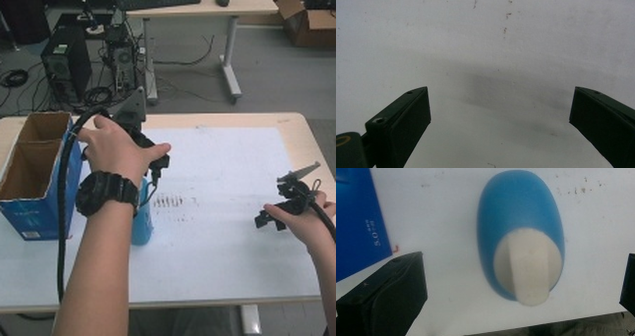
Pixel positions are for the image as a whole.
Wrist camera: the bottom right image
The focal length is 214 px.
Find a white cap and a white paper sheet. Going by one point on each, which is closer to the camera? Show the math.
White cap: at (521, 241), depth ≈ 9.9 cm
White paper sheet: at (627, 201), depth ≈ 28.5 cm
Comparison: 9.9 < 28.5
Closer: white cap
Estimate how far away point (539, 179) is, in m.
0.27
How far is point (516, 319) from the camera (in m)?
0.32
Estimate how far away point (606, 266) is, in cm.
30.3
